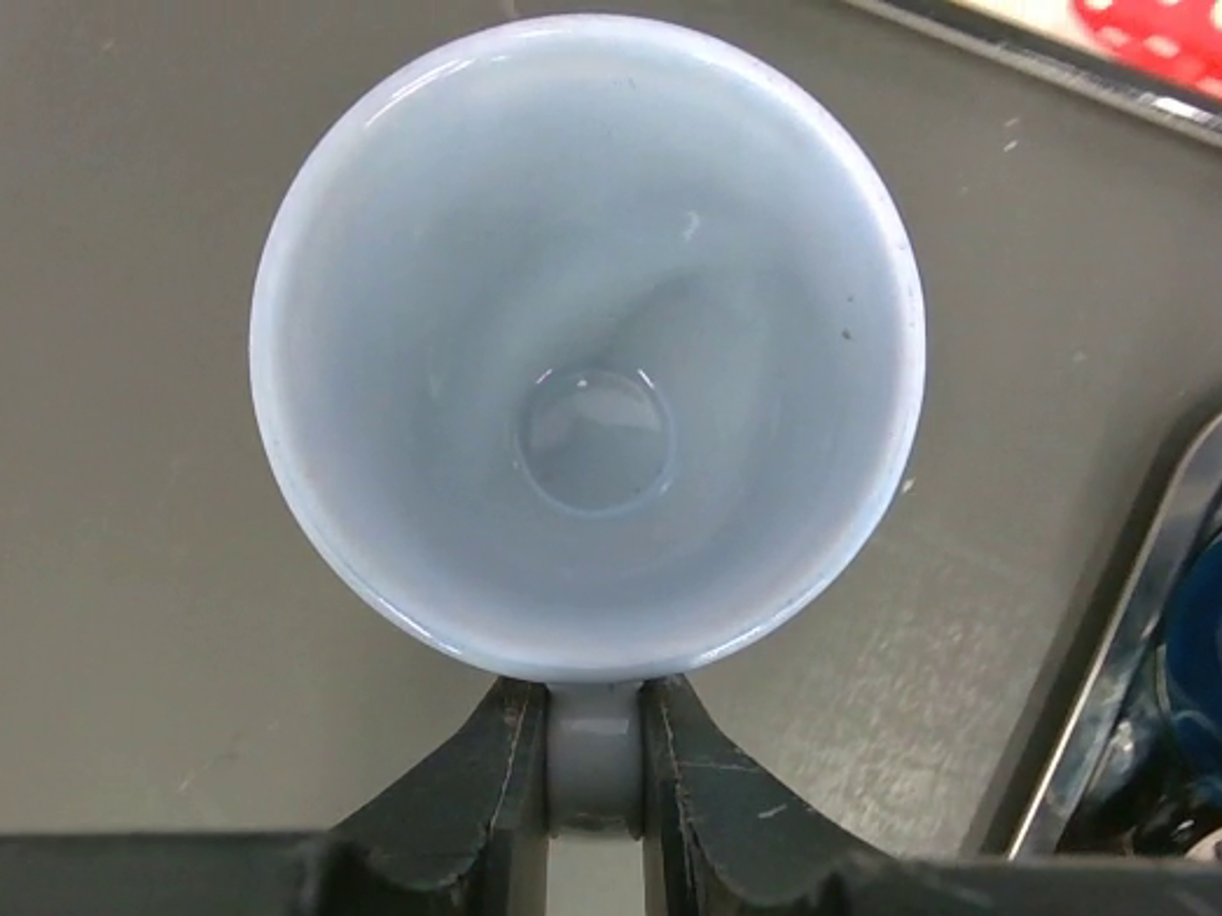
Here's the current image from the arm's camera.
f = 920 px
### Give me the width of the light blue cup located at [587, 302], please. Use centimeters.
8

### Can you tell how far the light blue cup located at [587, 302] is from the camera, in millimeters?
148

